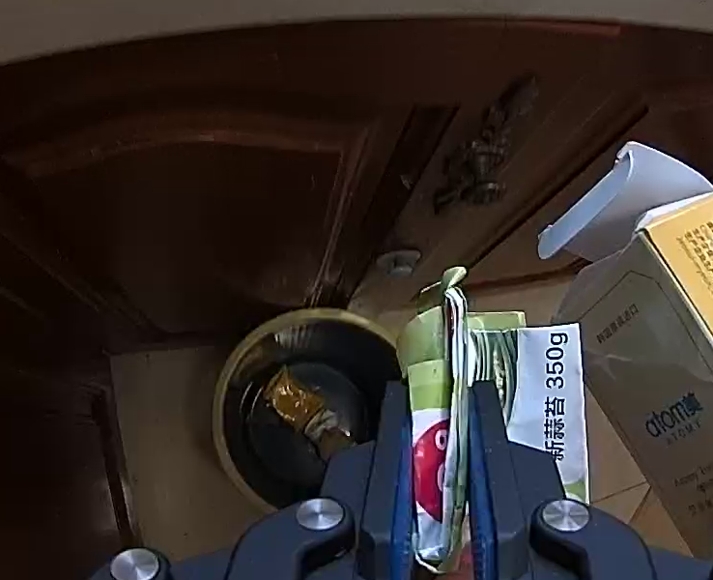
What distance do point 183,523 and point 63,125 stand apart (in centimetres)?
69.5

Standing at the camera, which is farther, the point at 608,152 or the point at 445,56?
the point at 608,152

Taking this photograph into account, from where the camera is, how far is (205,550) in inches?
30.59

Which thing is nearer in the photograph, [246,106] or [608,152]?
[246,106]

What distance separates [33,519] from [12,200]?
10.47 inches

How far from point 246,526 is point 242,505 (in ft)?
0.105

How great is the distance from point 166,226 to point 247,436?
1.601 feet

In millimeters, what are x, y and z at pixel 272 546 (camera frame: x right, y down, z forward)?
(-12, 35, 75)

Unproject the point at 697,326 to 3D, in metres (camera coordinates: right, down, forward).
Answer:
(0.080, 0.010, 0.124)

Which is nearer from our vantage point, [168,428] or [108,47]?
[108,47]

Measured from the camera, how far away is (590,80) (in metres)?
0.272

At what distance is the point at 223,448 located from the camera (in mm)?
604

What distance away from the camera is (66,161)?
0.257 m

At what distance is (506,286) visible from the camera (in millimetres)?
873

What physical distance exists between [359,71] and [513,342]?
133 millimetres

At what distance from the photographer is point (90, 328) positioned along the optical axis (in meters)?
0.620

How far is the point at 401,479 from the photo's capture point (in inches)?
3.61

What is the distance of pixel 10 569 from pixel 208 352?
0.517 meters

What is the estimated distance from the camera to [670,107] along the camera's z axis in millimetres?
330

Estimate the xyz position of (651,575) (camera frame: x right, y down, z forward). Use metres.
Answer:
(0.037, 0.038, 0.064)

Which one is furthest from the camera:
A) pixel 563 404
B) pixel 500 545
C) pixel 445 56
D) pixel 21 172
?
pixel 21 172

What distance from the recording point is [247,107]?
0.786 feet

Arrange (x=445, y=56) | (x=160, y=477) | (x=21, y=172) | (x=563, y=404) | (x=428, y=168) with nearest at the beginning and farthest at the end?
1. (x=563, y=404)
2. (x=445, y=56)
3. (x=21, y=172)
4. (x=428, y=168)
5. (x=160, y=477)
